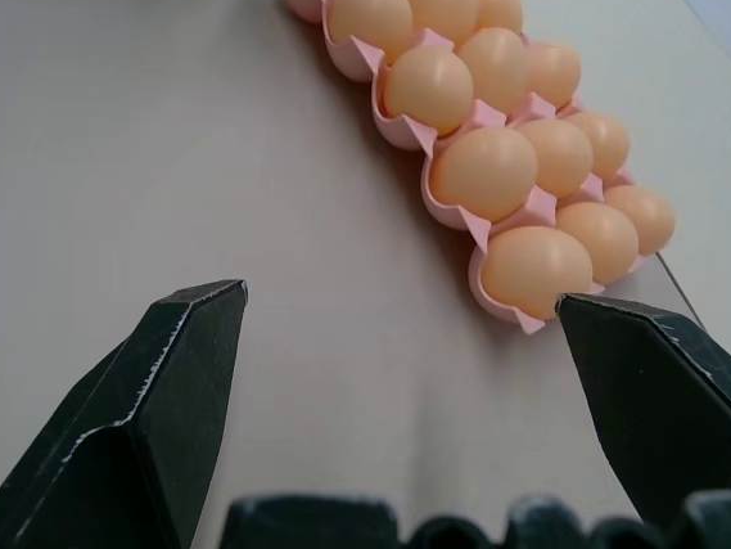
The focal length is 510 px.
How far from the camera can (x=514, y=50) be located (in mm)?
240

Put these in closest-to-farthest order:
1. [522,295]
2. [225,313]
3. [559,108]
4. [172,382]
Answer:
[172,382] → [225,313] → [522,295] → [559,108]

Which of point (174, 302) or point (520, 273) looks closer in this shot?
point (174, 302)

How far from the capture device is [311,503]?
2.02 inches

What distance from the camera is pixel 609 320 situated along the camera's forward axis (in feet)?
0.270

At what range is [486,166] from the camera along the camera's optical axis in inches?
8.19

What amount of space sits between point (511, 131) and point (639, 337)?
0.156 meters

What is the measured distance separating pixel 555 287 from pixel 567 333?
4.16 inches

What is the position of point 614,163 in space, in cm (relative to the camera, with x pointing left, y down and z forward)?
(-12.8, -5.7, 25.7)

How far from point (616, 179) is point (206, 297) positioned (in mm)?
253

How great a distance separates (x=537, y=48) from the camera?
0.270 meters

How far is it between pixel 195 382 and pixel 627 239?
0.208 m

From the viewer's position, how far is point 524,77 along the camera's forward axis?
0.817 feet

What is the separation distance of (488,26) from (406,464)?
0.219m

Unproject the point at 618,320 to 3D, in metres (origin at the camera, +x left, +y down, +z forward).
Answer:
(-0.040, 0.007, 0.079)

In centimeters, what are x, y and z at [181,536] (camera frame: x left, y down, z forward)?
(2.4, 3.5, 6.7)

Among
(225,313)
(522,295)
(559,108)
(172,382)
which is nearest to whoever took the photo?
(172,382)

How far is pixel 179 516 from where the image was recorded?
0.218 ft

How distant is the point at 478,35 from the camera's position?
24.3 cm

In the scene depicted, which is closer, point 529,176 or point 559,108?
point 529,176

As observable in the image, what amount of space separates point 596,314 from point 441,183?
13.5 cm

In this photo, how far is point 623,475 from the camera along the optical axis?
8.0 centimetres
